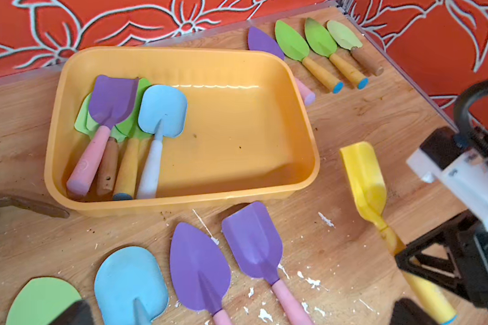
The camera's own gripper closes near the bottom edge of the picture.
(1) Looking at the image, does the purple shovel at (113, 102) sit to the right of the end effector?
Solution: no
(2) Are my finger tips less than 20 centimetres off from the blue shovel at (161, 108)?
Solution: no
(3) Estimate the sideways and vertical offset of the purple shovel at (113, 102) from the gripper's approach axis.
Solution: left by 19.4 centimetres, down by 7.4 centimetres
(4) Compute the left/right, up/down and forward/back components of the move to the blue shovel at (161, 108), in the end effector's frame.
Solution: left by 12.6 centimetres, down by 9.1 centimetres, forward by 40.2 centimetres
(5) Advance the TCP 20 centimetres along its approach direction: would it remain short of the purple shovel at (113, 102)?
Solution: yes
